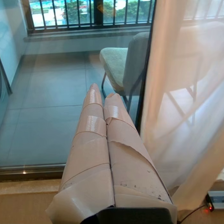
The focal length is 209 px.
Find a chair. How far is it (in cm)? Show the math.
Pixel: (119, 67)
Opposite edges: (103, 65), (141, 72)
Span in the image = sqrt((141 - 103)^2 + (72 - 65)^2) = 39 px
Real span: about 15.0 cm
Depth = focal length * real span / span in the image = 209 * 15.0 / 39 = 80.4 cm
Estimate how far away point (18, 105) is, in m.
0.942
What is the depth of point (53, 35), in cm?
71.0
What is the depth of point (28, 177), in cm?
132.2
